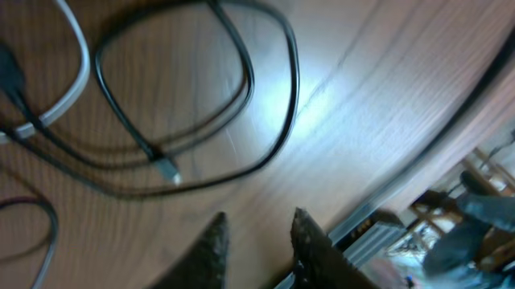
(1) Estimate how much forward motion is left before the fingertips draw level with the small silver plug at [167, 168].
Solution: 10.3 centimeters
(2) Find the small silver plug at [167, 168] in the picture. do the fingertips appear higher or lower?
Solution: lower
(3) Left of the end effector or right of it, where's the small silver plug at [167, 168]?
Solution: left
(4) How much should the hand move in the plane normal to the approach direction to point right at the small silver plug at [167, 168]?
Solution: 6.8 centimeters to the left, 3.1 centimeters down
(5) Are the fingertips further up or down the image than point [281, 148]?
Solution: down
